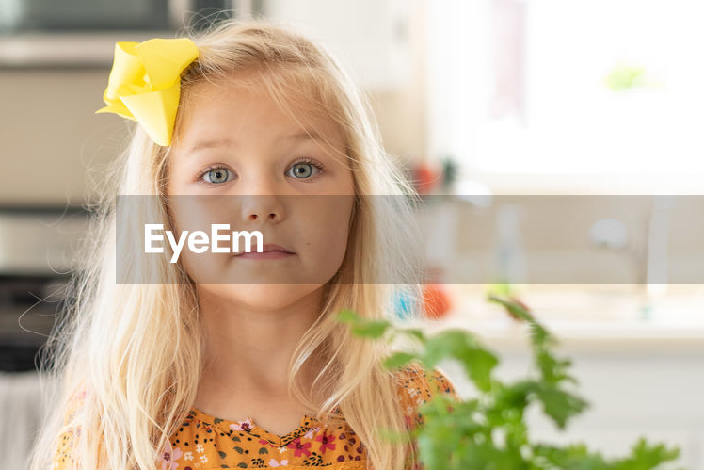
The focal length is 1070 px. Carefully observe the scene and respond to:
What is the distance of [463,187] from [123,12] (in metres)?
1.05

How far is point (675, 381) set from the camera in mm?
2319

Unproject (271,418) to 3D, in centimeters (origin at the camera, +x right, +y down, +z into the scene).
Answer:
(-7, 17, 98)

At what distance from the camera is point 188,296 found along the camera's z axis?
1.01 meters

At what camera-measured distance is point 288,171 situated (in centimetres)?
92

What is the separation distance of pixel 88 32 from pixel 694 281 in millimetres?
1714

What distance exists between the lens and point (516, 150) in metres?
3.06

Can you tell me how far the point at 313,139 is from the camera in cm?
94

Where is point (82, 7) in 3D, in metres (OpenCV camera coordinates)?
(-0.63, -0.53, 2.46)

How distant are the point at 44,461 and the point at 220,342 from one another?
235mm

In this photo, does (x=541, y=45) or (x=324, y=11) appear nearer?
(x=324, y=11)

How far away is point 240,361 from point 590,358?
1.45 m

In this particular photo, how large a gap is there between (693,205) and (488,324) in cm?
93

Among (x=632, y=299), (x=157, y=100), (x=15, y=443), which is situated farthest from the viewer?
(x=632, y=299)

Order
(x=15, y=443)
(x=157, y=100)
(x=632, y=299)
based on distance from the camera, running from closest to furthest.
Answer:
(x=157, y=100), (x=15, y=443), (x=632, y=299)

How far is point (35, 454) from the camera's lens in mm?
1074

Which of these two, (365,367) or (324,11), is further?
(324,11)

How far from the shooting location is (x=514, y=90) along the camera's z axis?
10.1ft

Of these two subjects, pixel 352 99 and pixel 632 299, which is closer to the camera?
pixel 352 99

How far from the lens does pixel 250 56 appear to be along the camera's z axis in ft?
3.26

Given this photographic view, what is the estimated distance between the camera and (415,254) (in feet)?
3.98

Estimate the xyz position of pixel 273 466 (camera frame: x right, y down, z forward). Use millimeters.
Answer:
(-70, 206, 949)

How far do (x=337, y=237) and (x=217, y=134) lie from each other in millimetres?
139
